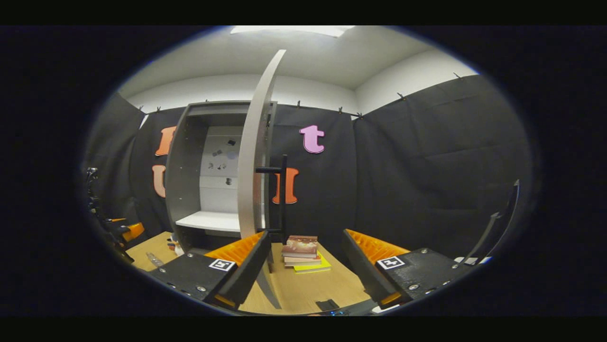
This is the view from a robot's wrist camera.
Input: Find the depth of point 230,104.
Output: Estimated at 0.561m.
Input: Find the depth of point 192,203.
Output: Estimated at 0.600m.
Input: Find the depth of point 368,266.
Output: Estimated at 0.074m.
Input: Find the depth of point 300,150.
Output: Estimated at 1.002m.
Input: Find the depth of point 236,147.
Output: Estimated at 0.799m.
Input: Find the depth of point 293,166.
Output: Estimated at 0.973m.
